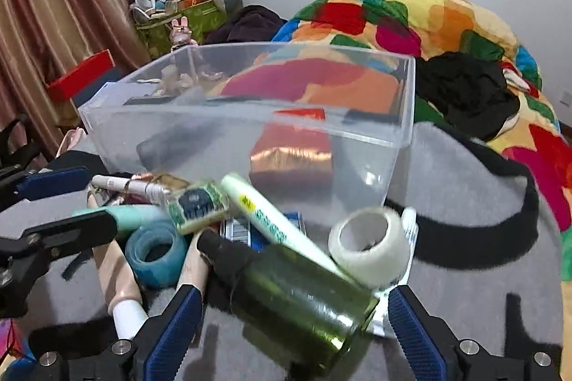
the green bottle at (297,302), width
Best guess: 35 millimeters.
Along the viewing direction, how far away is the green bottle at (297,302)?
Depth: 100 millimeters.
